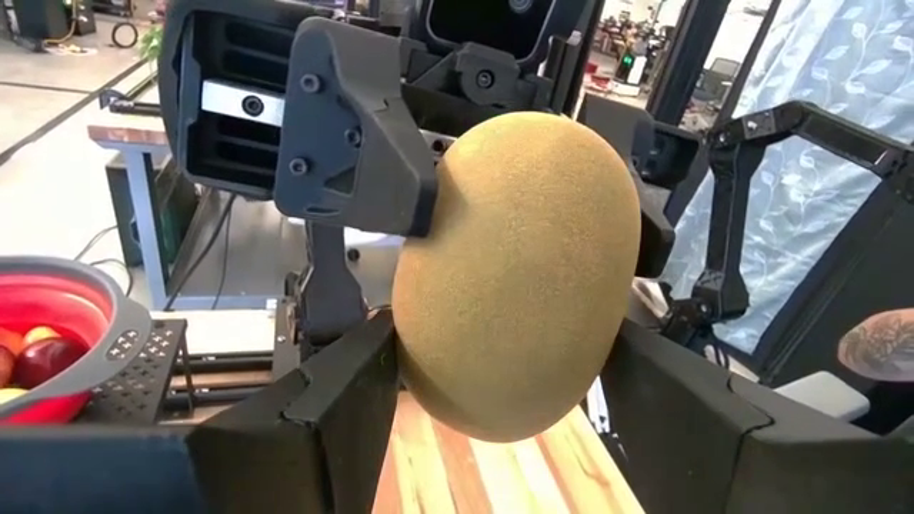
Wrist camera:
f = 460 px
Counting only the direction the gripper points, the fruit at 49,356 is ahead of the jaw tips by 223 mm.
The side-to-side move that centers the gripper on the fruit at 49,356 is 342 mm left.
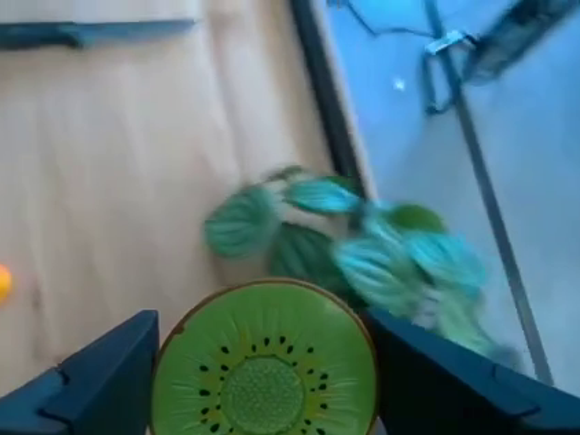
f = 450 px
Counting only the direction the gripper points, the kitchen knife at 13,36 is ahead of the jaw tips by 280 mm.
The side-to-side move that centers the gripper on the kitchen knife at 13,36 is 174 mm left.
